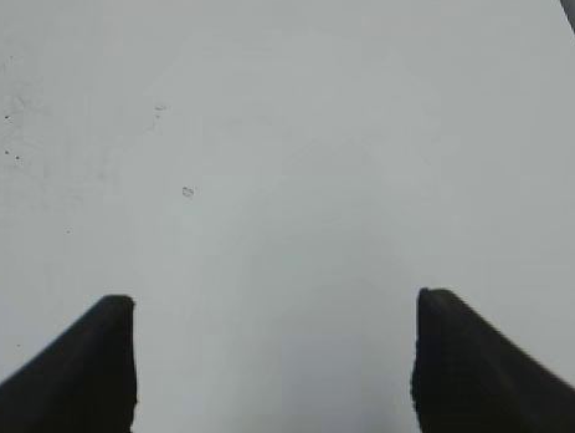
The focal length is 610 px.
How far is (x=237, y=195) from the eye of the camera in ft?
1.366

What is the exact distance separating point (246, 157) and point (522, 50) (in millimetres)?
261

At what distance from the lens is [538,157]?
44.8 centimetres

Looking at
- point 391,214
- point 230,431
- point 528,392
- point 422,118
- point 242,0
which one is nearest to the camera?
point 528,392

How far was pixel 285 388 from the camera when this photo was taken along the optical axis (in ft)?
1.113

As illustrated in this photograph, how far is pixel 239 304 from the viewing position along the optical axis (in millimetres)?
369

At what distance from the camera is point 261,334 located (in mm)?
358

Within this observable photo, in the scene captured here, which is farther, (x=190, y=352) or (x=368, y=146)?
(x=368, y=146)

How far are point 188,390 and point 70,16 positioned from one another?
0.349 meters

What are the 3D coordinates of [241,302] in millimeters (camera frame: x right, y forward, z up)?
(-28, 369, -52)

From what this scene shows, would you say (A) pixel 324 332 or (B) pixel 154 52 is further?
(B) pixel 154 52

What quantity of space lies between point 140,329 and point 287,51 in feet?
0.874

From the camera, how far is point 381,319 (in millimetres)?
367

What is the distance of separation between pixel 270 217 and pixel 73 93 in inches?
7.44

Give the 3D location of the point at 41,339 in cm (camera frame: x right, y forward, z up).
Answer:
(-14.1, 35.0, -7.0)

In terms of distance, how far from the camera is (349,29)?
20.76 inches

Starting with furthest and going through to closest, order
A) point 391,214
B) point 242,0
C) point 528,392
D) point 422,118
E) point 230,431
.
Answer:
point 242,0
point 422,118
point 391,214
point 230,431
point 528,392

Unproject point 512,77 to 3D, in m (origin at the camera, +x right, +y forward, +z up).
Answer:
(0.182, 0.498, 0.113)

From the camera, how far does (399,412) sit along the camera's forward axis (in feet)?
1.099

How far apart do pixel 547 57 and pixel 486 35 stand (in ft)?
0.176

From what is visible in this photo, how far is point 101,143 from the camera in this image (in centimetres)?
43.9

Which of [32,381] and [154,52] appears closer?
[32,381]

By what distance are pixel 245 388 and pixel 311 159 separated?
174 mm
